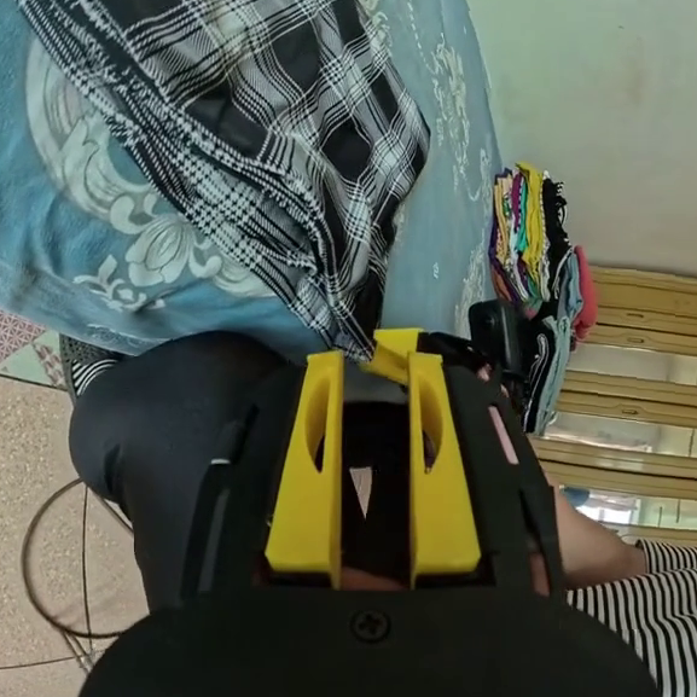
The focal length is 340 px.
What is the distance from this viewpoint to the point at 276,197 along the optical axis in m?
0.171

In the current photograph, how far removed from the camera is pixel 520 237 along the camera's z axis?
3.645 feet

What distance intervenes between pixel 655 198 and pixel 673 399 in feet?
3.889

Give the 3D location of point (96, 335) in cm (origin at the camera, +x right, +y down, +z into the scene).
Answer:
(-26.6, -1.8, 30.5)

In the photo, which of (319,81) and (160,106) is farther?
(319,81)

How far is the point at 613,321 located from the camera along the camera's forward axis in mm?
1716

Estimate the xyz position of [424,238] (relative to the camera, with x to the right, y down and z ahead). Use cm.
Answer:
(12.0, -17.7, 52.6)

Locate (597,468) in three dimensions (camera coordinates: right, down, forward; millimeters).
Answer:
(1497, 707, 1641)

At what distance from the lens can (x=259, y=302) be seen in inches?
9.43

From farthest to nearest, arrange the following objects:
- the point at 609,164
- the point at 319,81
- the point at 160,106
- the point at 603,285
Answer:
the point at 603,285 > the point at 609,164 > the point at 319,81 > the point at 160,106

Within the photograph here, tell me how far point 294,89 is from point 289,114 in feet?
0.068

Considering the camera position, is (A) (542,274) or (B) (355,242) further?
(A) (542,274)

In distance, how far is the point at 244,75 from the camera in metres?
0.168

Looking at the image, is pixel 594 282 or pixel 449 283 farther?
pixel 594 282

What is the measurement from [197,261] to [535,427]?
126.4 cm

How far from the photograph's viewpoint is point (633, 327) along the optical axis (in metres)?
1.644

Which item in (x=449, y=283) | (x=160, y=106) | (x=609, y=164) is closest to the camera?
(x=160, y=106)

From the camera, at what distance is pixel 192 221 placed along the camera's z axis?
0.556 feet

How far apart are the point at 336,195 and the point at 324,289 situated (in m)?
0.071

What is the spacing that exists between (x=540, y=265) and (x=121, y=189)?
49.51 inches

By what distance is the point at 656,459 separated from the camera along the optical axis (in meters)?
1.460

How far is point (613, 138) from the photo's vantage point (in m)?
1.001

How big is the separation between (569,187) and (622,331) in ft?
3.133
